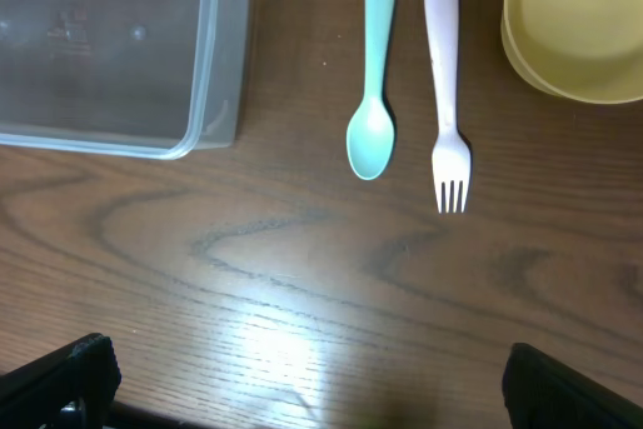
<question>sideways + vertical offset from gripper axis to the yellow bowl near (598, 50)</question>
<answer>7.5 in to the right / 2.6 in up</answer>
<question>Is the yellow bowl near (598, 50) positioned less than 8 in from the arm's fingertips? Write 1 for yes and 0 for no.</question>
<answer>0</answer>
